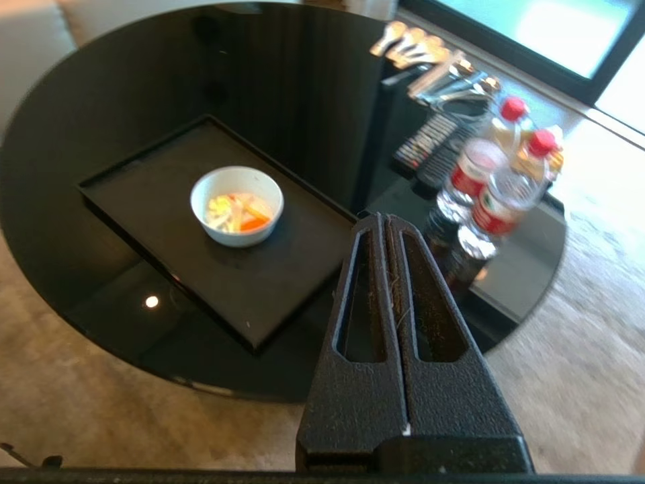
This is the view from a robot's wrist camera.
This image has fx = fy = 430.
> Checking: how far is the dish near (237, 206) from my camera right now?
Around 24.8 inches.
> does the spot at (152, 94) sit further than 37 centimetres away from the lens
Yep.
